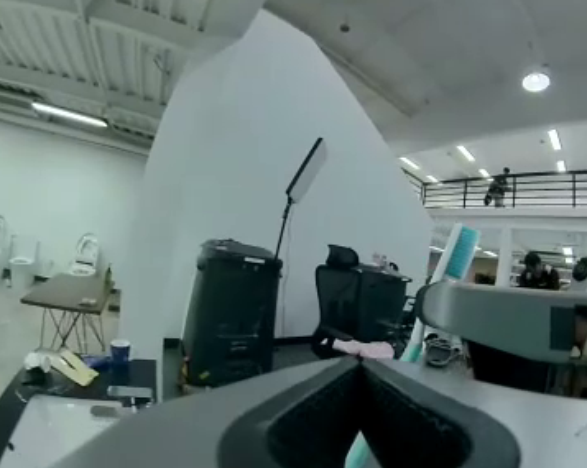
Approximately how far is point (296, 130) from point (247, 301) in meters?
1.784

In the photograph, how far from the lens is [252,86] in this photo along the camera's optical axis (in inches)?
89.62

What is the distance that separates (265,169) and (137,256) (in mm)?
1446

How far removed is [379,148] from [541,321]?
3.519 metres

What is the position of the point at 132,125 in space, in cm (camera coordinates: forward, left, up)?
(368.2, 265.3, 170.9)

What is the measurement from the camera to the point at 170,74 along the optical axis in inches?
89.71

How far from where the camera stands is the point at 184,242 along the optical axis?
2.057 meters

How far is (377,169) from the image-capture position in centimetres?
316.3

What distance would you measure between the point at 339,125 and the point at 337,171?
58.2cm

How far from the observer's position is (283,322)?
2.432 metres

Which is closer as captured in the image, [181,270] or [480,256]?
[181,270]

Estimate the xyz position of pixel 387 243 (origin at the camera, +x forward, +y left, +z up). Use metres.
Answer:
(3.258, -1.286, -0.136)

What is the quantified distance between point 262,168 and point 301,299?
136.4cm

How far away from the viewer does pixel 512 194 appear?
167.37 inches

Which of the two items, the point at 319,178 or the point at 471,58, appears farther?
the point at 471,58

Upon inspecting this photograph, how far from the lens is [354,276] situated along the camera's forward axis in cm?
204.0

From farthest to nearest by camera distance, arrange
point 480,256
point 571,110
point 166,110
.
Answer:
point 480,256 > point 571,110 > point 166,110

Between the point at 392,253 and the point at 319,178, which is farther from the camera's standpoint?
the point at 392,253

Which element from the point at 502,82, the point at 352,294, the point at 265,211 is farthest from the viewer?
the point at 502,82

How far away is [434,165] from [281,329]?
8088mm

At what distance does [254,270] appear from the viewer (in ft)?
5.377

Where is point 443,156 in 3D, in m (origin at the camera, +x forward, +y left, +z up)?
(7.095, -4.882, 2.672)

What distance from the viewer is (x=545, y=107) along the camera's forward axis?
11.370 ft
